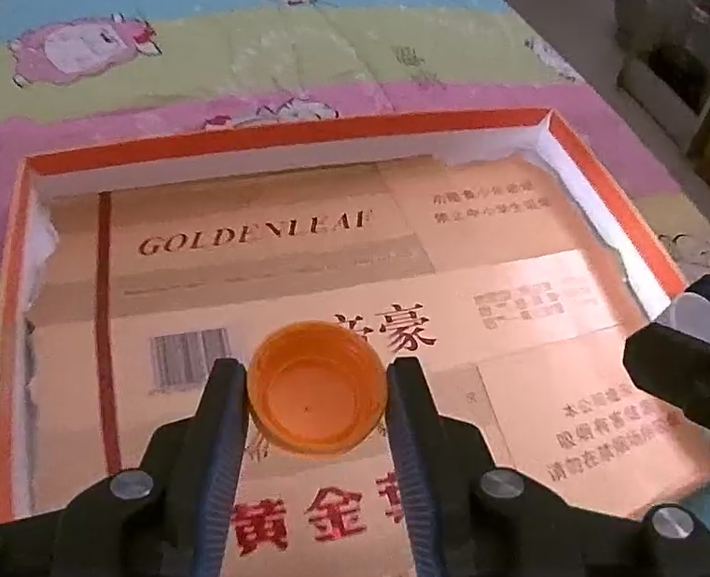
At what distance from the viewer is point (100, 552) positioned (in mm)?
66

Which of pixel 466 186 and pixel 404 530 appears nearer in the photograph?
pixel 404 530

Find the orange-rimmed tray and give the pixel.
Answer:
(606, 172)

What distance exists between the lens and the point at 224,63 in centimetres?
36.9

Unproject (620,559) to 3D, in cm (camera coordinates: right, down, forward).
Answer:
(3.9, 4.0, 7.0)

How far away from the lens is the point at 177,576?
0.068 meters

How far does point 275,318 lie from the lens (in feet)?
0.780

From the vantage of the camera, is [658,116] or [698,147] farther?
[658,116]

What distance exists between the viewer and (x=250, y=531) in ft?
0.615

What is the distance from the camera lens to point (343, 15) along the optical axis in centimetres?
43.5

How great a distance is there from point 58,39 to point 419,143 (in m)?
0.297

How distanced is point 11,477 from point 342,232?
18.5 centimetres

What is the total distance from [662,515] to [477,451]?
1.33 inches

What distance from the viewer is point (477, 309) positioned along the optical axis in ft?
0.844

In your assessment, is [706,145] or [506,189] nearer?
[506,189]

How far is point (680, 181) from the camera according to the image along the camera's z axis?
123.1cm

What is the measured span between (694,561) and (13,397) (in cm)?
21.1

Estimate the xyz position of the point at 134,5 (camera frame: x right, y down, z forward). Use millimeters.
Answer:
(-187, -239, 418)

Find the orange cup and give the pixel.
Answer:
(317, 400)
